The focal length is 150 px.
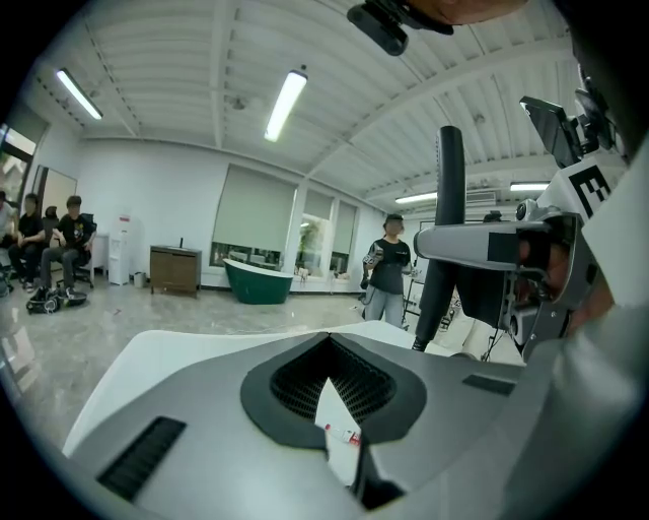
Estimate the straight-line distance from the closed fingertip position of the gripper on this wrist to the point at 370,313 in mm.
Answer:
1421

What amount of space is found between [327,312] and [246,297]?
1.395 m

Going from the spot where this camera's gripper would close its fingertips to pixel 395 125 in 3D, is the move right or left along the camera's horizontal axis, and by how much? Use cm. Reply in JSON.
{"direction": "right", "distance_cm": 91.8}

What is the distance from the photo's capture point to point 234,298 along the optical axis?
7.807ft

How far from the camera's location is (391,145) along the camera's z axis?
1934mm

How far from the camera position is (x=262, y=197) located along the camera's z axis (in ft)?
9.432

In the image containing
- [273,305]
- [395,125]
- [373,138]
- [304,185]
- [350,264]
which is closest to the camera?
[395,125]

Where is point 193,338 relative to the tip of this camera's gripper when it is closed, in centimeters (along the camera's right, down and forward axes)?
(-56.0, 28.0, 36.4)

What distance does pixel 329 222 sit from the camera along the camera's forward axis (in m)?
3.724

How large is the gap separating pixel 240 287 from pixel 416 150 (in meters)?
3.531

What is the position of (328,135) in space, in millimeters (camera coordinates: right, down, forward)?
(37, -1901, 1976)

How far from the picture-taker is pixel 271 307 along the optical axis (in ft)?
7.799

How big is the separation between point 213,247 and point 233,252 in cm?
40.1

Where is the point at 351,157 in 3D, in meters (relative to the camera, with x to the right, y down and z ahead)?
(0.467, -1.836, 2.460)

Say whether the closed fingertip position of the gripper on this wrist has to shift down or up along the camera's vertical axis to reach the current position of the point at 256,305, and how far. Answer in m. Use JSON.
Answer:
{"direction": "down", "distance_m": 0.704}

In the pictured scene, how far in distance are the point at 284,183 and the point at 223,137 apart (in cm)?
150.6

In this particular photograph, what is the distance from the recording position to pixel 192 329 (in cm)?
122.0

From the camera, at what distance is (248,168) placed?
8.514ft

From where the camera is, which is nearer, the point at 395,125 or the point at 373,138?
the point at 395,125

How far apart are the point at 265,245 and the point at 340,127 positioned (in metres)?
2.523

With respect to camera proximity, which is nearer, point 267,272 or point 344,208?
point 267,272

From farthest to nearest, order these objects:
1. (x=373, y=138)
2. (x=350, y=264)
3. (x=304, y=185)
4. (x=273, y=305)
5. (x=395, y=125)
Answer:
(x=350, y=264) > (x=304, y=185) > (x=273, y=305) > (x=373, y=138) > (x=395, y=125)

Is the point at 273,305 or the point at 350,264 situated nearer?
the point at 273,305

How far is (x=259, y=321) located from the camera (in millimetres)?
1839

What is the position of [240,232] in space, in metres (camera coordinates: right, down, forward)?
(-1.668, -0.528, 2.754)

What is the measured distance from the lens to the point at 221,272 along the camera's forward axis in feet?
8.403

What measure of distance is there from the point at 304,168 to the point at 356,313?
10.410 feet
